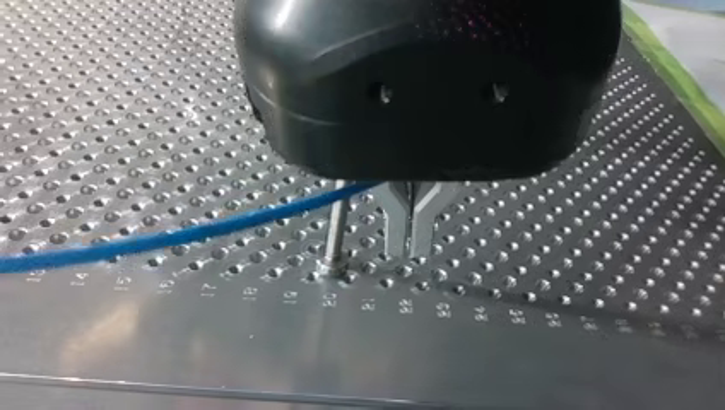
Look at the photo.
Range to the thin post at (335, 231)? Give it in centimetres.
about 26 centimetres
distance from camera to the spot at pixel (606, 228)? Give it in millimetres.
about 345 millimetres
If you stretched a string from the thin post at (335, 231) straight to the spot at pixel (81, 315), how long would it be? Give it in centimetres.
about 12 centimetres
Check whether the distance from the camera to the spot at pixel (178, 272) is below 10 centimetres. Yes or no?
no
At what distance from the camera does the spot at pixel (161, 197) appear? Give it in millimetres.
about 304 millimetres
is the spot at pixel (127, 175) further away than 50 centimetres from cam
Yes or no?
no
